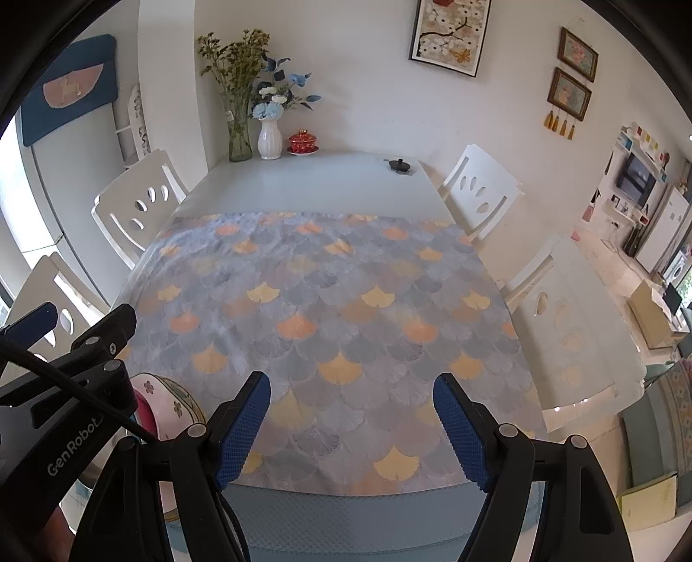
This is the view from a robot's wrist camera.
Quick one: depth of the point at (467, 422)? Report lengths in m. Maybe 0.080 m.
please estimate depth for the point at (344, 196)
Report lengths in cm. I'd say 66.0 cm.
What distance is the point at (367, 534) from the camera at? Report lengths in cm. Its depth is about 22.0 cm.
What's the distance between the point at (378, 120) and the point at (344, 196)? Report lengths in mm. approx 441 mm
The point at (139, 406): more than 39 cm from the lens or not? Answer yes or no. no
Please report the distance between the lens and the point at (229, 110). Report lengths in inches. The depth is 26.2 in.
